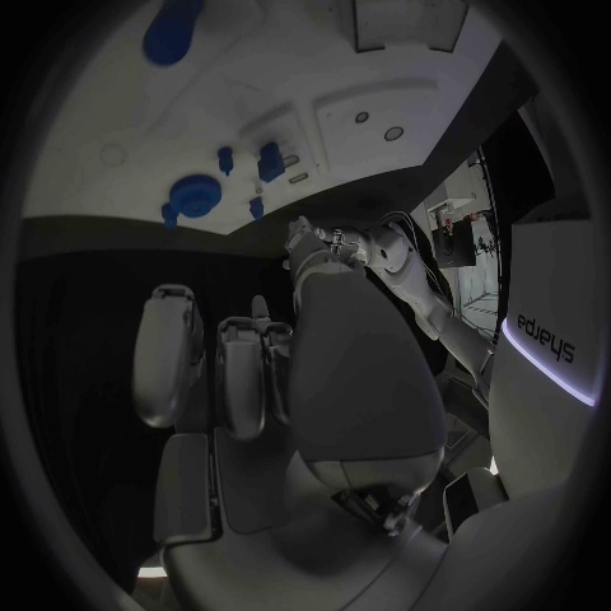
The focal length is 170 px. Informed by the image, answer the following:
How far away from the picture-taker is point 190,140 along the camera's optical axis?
0.098m

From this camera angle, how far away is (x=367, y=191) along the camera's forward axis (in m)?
0.299

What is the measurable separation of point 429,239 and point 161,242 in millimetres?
1729

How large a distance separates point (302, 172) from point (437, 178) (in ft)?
1.026

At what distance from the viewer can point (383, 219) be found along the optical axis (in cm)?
53.2

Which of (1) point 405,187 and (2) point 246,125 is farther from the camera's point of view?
(1) point 405,187

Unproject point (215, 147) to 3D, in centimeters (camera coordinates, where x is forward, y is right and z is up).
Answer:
(11.7, -7.8, 11.4)

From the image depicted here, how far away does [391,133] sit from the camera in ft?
0.438

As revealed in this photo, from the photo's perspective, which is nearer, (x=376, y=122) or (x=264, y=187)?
(x=376, y=122)

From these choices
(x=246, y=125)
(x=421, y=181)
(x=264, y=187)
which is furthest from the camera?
(x=421, y=181)

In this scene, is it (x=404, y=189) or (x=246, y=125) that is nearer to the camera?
(x=246, y=125)

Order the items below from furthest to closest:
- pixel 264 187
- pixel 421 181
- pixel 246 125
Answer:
pixel 421 181 → pixel 264 187 → pixel 246 125

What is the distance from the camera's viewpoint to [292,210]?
1.050 feet

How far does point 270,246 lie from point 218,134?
1.401 feet

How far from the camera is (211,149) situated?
11.8 cm

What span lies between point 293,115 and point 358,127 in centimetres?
6.7

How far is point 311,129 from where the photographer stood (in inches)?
5.01

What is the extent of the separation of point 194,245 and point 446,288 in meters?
1.605

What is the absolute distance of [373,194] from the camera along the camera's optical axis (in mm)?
317

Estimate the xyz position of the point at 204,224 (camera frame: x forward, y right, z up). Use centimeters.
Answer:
(24.9, -16.5, 10.8)

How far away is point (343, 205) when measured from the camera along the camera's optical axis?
353 mm

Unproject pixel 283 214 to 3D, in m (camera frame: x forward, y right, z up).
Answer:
(0.324, -0.037, 0.145)

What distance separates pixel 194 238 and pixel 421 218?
1.702m
